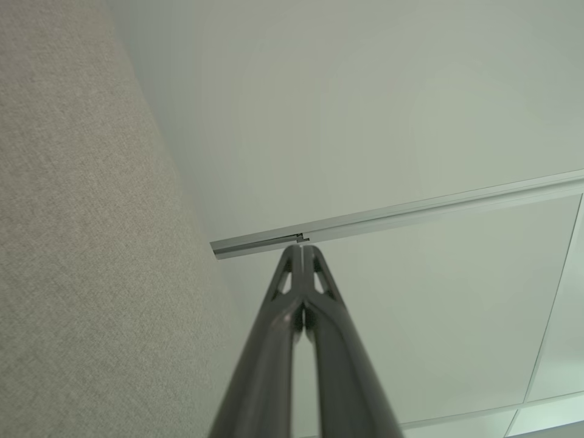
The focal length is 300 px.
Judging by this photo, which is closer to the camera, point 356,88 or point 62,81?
point 62,81

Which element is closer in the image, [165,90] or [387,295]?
[165,90]

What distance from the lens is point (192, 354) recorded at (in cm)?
30.9

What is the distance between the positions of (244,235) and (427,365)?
859 mm

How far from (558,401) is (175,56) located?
195.3cm

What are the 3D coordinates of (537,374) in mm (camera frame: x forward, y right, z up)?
(1117, 1014, -643)

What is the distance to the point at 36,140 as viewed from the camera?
192mm

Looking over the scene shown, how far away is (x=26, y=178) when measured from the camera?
17.8 centimetres

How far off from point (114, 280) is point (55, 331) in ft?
0.20

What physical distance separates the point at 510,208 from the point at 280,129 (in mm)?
638

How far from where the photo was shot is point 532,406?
4.023 feet

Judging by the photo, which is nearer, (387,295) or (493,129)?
(493,129)

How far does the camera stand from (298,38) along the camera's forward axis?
567mm

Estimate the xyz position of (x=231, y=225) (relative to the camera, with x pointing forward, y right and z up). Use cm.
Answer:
(75.4, -14.9, -1.8)

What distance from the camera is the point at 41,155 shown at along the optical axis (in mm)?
192

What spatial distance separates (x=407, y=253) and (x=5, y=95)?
83.2 centimetres

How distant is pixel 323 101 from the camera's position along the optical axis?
0.62 metres

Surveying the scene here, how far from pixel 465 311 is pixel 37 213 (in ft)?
3.58

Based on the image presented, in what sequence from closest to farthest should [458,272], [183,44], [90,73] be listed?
[90,73] < [183,44] < [458,272]

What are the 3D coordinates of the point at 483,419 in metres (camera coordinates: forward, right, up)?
(1.260, 0.886, -0.927)

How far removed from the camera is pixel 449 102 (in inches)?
24.65

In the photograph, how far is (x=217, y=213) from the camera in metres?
0.73

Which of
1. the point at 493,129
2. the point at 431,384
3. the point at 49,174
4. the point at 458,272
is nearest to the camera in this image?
the point at 49,174
